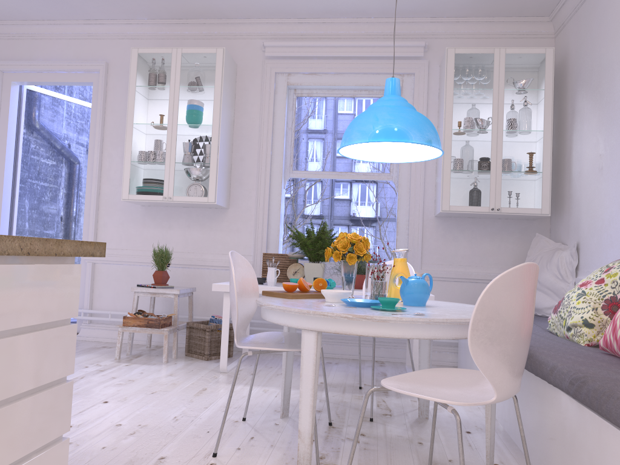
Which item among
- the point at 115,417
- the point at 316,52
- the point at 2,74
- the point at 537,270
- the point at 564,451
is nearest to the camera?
the point at 537,270

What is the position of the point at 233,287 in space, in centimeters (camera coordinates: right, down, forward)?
(-32, 23, 226)

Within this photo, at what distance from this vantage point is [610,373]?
5.90 ft

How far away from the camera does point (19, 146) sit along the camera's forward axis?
5.31 meters

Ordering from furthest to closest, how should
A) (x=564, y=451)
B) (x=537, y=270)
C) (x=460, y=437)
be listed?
(x=564, y=451), (x=537, y=270), (x=460, y=437)

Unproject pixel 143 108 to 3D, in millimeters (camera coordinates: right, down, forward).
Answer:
(-1401, -1040, 4510)

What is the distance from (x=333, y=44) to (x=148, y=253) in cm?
247

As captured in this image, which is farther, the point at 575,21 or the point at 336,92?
the point at 336,92

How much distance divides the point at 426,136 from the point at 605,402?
151 centimetres

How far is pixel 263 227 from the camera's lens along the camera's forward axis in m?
4.74

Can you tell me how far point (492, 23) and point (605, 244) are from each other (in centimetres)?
222

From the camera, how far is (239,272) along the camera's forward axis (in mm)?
2545

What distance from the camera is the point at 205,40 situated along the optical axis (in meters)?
4.90

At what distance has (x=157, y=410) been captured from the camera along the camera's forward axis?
2793 mm

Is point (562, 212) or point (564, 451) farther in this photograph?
point (562, 212)

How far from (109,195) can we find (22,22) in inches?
72.9

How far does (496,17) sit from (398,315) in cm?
354

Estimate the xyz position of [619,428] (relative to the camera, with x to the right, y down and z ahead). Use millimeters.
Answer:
(877, 554, 1520)

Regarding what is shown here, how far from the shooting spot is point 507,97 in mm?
4166

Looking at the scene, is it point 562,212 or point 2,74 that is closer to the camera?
point 562,212

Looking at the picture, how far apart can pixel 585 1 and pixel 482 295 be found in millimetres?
3391

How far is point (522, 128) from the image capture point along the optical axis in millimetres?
4139

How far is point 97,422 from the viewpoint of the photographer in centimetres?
254
